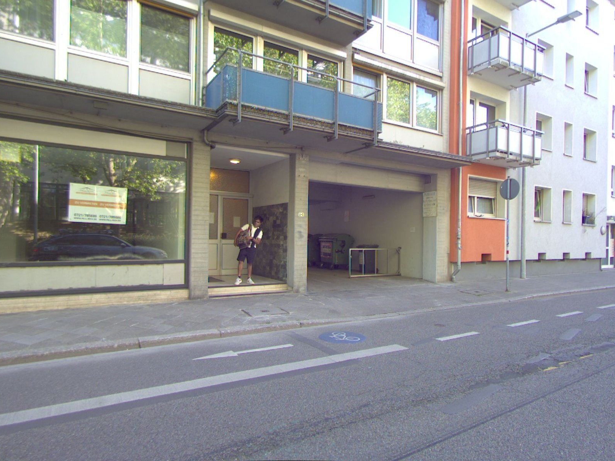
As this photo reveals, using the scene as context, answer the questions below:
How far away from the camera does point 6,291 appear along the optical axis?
6450mm

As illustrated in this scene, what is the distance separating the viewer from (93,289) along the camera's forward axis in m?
7.16

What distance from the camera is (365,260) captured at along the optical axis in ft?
47.3

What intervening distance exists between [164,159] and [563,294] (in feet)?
36.1

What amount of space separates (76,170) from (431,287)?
1182 cm

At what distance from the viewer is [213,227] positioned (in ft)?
35.6

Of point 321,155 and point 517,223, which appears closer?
point 321,155

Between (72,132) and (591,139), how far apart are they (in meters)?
20.4

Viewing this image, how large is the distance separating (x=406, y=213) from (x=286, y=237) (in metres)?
5.58

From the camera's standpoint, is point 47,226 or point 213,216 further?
point 47,226

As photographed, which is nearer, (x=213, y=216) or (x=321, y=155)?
(x=321, y=155)

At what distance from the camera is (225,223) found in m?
11.1

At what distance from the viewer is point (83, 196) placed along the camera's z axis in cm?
711

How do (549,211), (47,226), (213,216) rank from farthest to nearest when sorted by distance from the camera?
(47,226) → (549,211) → (213,216)

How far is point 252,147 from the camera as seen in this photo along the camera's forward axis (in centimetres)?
908

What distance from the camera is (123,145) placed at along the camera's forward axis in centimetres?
743

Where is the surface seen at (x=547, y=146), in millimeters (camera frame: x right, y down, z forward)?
(9657, -3245, 15681)

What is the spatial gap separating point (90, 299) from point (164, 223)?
2.94 metres

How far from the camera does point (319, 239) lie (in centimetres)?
1611

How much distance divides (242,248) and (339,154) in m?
3.57

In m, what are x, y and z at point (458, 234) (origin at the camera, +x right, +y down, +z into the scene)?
(4.94, 0.11, 12.63)

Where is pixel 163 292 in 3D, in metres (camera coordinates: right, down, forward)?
(-3.04, 1.26, 7.84)

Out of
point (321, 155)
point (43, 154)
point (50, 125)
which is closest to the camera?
point (50, 125)
